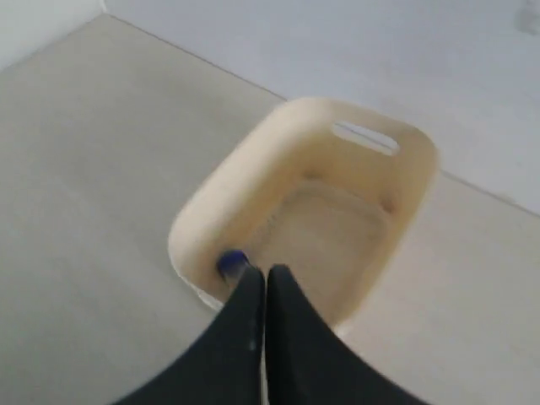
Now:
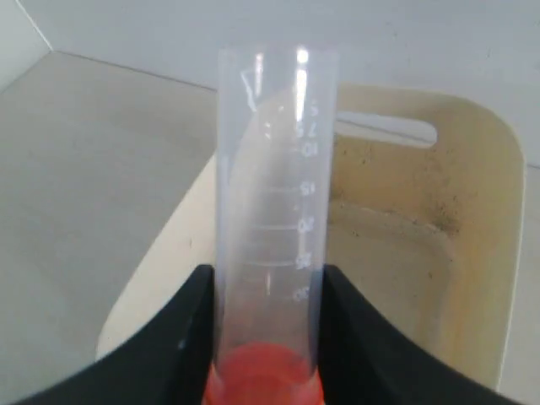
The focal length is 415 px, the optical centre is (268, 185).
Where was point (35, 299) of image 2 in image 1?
[86, 209]
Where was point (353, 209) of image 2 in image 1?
[330, 188]
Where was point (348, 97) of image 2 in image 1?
[344, 111]
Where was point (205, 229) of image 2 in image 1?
[236, 179]
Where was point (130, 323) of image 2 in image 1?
[190, 224]
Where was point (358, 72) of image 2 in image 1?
[354, 91]
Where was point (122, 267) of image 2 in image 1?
[155, 199]
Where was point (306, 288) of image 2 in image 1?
moved
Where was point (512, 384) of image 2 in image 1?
[408, 312]
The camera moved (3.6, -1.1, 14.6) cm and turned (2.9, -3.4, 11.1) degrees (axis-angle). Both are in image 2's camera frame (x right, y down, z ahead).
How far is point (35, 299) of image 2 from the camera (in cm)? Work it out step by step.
In image 1: (86, 209)
Lens distortion: small
Without the rotation = (86, 209) rotated by (-2.9, 3.4, -11.1) degrees = (123, 261)
Disparity in x = 123 - 35 = 88 px
Pixels from centre = 123 - 268 = -145 px
Depth = (focal length * move right - pixels from centre * move ahead) / disparity = (415 * 3.6 - (-145) * 14.6) / 88 = (1494 - (-2117)) / 88 = 3611 / 88 = 41.0 cm
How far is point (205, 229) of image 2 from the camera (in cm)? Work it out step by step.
In image 1: (236, 179)
Lens distortion: small
Without the rotation = (236, 179) rotated by (-2.9, 3.4, -11.1) degrees = (262, 204)
Disparity in x = 262 - 205 = 57 px
Pixels from centre = 262 - 268 = -6 px
Depth = (focal length * move right - pixels from centre * move ahead) / disparity = (415 * 3.6 - (-6) * 14.6) / 57 = (1494 - (-87.6)) / 57 = 1581.6 / 57 = 27.7 cm
